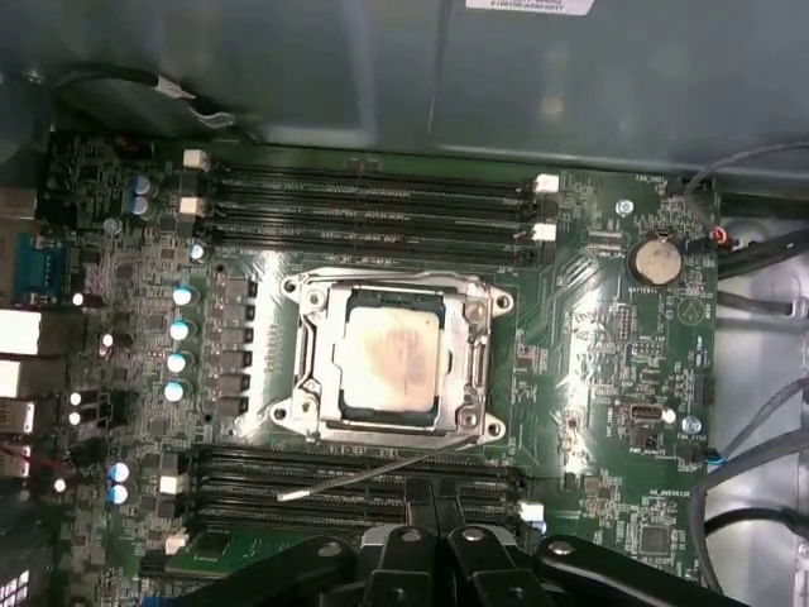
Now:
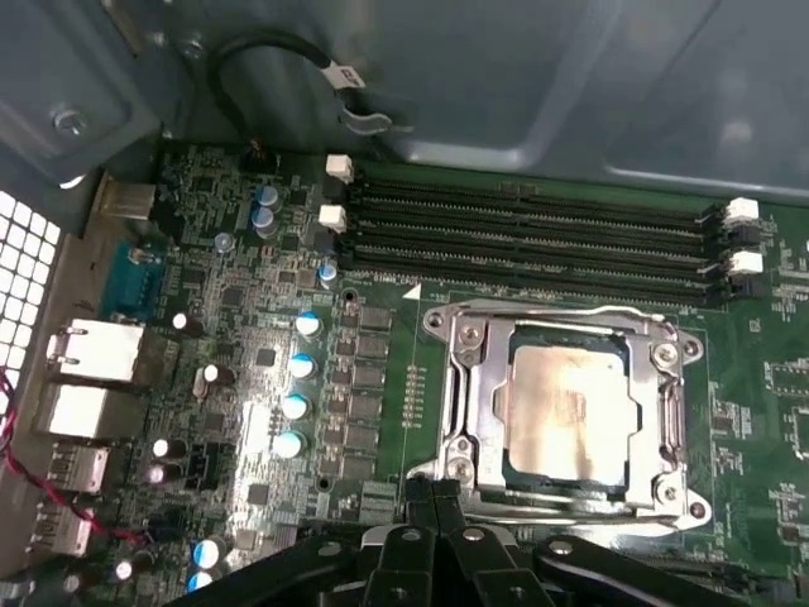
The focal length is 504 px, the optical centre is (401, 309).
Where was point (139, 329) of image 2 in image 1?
[38, 314]
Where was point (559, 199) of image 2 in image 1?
[397, 174]
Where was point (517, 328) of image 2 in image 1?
[354, 292]
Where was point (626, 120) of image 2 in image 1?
[429, 115]
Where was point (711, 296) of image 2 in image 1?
[520, 258]
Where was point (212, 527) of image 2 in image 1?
[127, 452]
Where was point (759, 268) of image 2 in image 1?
[552, 237]
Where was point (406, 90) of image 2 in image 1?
[237, 95]
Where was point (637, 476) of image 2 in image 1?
[445, 407]
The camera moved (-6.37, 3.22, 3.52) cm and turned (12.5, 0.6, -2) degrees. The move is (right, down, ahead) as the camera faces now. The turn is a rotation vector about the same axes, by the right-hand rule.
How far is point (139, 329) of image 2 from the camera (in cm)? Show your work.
In image 1: (38, 314)
Lens distortion: small
With the camera's turn undone = (38, 314) rotated by (-12.5, -0.6, 2) degrees = (19, 413)
Disparity in x = 19 - 139 = -120 px
Pixels from centre = 19 - 401 = -382 px
Depth = (focal length × move right - pixels from centre × move ahead) / disparity = (504 × (-6.37) - (-382) × 3.52) / (-120) = (-3210.48 - (-1344.64)) / (-120) = -1865.84 / (-120) = 15.5 cm
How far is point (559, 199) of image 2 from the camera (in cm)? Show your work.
In image 1: (397, 174)
Lens distortion: small
With the camera's turn undone = (397, 174) rotated by (-12.5, -0.6, 2) degrees = (395, 287)
Disparity in x = 395 - 559 = -164 px
Pixels from centre = 395 - 401 = -6 px
Depth = (focal length × move right - pixels from centre × move ahead) / disparity = (504 × (-6.37) - (-6) × 3.52) / (-164) = (-3210.48 - (-21.12)) / (-164) = -3189.36 / (-164) = 19.4 cm
